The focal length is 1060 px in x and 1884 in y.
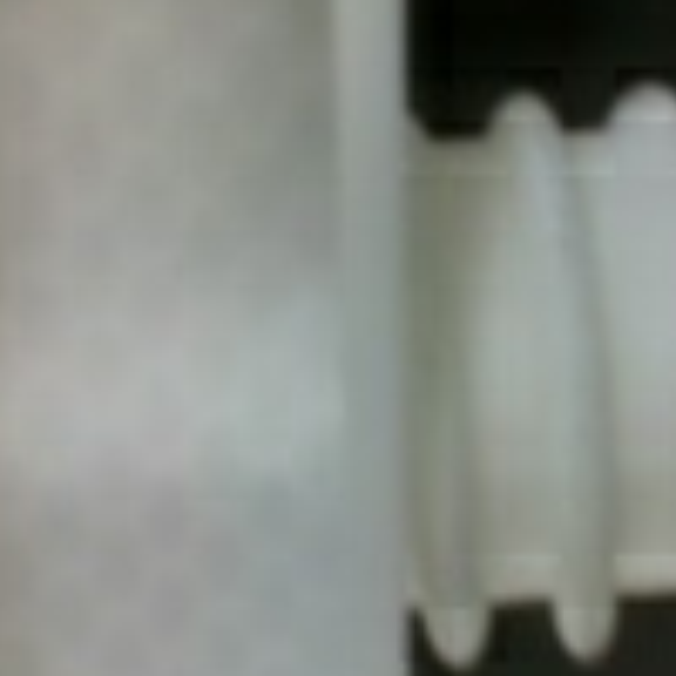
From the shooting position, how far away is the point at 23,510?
116 millimetres

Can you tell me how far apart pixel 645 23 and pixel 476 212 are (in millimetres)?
39

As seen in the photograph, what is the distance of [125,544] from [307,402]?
22 millimetres

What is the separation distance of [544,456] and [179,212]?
50 mm

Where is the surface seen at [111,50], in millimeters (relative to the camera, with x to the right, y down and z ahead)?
(-22, -16, 104)

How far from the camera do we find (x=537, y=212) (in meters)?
0.071

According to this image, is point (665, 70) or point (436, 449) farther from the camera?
point (665, 70)

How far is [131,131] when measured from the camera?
0.348 feet

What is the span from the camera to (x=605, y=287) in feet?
0.232

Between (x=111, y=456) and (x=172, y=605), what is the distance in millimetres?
12

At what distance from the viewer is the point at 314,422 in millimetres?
114

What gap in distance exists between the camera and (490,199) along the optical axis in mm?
73

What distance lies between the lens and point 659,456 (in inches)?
2.78

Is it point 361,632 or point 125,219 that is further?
point 125,219

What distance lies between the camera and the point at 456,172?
7.5cm

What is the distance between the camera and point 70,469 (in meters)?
0.115

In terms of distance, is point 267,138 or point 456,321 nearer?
point 456,321

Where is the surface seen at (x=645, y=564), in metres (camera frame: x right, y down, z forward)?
(0.022, 0.009, 0.074)

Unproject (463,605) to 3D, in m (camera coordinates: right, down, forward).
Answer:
(0.009, 0.010, 0.072)
